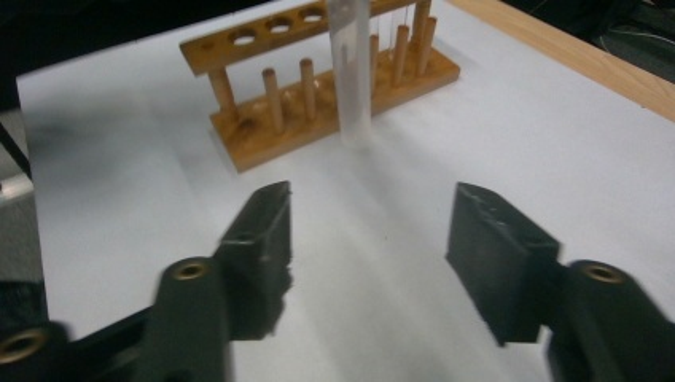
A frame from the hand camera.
Point (344, 145) and point (202, 51): which one is nearer to the camera?
=> Point (202, 51).
So how far away from us is point (42, 145) in this picture? Measure in millimeters.
=> Roughly 315 millimetres.
Need depth of point (605, 66) from the camera. Measure in millimeters.
=> Roughly 397 millimetres.
